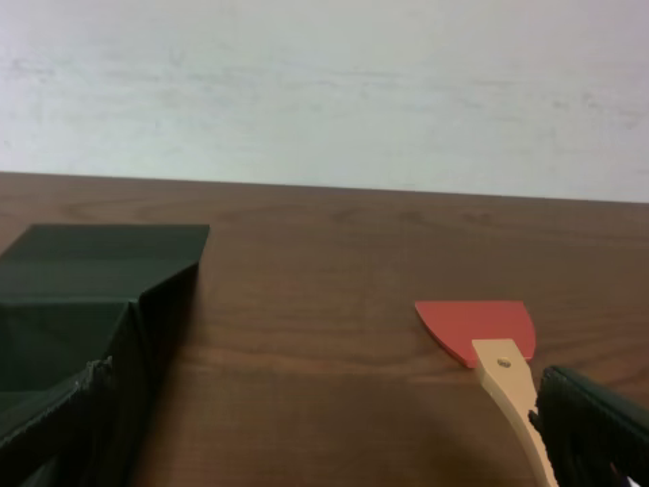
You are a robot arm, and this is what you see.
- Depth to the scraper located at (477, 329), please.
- around 35.1 cm
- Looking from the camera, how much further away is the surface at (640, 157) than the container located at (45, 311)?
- around 31.8 cm
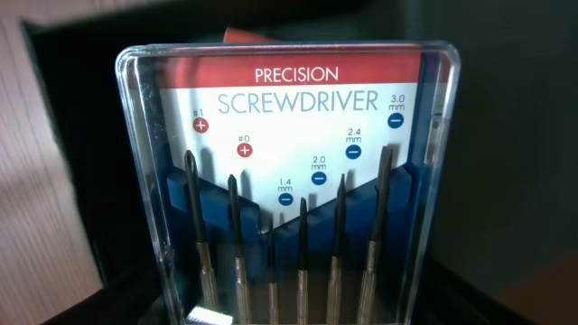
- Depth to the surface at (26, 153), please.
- around 23.9 cm
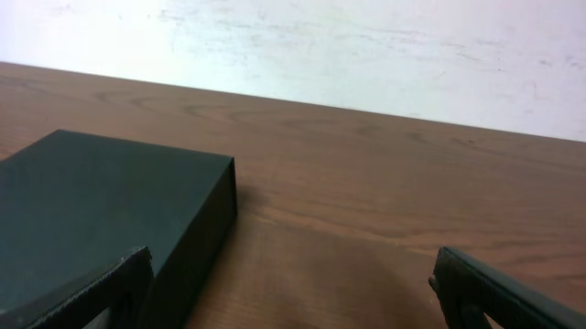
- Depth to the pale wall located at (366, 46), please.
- around 51.4 cm
